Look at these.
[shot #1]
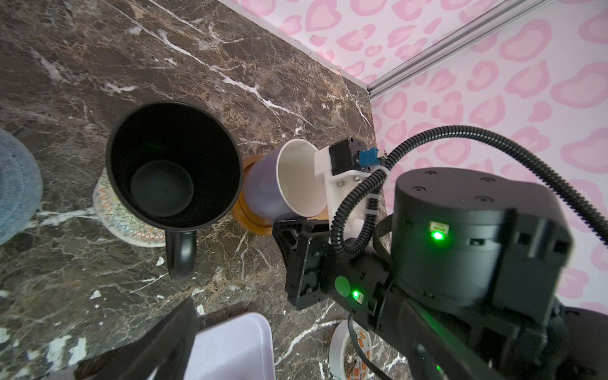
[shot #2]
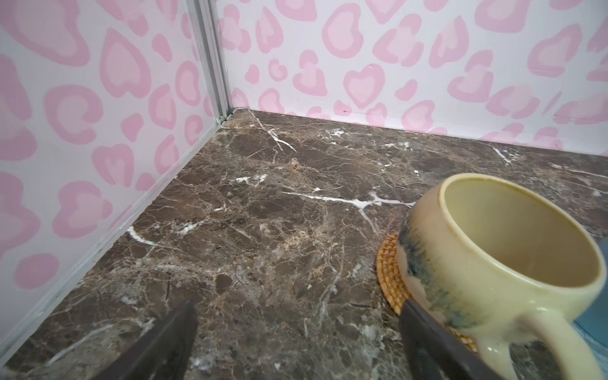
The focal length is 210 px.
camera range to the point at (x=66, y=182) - 9.3 in.
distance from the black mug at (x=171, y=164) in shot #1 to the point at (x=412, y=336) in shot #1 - 9.8 in.
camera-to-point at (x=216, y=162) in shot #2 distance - 12.7 in.
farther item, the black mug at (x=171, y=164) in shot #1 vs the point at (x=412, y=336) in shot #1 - The black mug at (x=171, y=164) in shot #1.
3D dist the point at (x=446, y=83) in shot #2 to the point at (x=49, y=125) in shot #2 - 21.4 in.
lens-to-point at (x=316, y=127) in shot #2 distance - 15.7 in.
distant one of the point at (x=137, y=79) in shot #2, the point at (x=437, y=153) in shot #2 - The point at (x=437, y=153) in shot #2.
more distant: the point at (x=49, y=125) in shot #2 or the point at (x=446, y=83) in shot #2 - The point at (x=446, y=83) in shot #2.
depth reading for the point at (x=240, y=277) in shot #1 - 10.9 in.
